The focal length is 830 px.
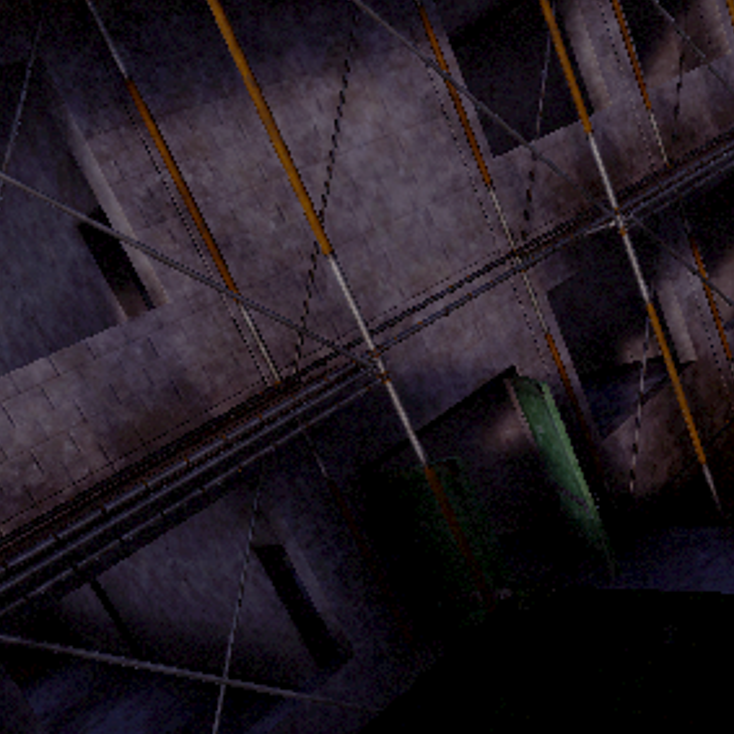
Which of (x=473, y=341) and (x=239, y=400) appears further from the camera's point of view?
(x=473, y=341)

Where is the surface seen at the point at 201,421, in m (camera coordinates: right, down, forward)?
(-1.56, 0.58, 7.94)

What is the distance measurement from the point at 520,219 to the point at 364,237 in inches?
105

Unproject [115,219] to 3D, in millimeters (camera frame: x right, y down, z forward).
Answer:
(-2283, -1243, 8077)

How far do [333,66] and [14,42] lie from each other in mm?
3389

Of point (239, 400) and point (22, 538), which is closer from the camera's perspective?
point (22, 538)

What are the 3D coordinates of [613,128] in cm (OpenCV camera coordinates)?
(361, -330, 1299)

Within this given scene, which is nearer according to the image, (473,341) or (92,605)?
(473,341)

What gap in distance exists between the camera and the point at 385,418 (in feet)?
30.5

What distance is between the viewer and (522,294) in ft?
36.4

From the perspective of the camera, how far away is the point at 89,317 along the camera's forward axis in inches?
403

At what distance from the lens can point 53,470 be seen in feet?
23.0

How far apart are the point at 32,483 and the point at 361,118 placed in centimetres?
547

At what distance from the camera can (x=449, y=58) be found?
11.0m

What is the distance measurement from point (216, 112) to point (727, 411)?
9509 millimetres

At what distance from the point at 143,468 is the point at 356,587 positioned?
2.77 meters

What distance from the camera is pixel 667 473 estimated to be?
12456mm

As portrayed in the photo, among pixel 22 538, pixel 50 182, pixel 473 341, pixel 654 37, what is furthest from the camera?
pixel 654 37

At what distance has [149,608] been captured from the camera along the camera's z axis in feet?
44.1

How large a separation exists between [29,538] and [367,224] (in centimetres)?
512

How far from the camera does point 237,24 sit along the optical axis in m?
9.17

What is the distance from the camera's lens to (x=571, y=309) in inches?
795

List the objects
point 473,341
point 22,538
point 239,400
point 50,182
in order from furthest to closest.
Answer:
point 473,341 > point 50,182 > point 239,400 > point 22,538
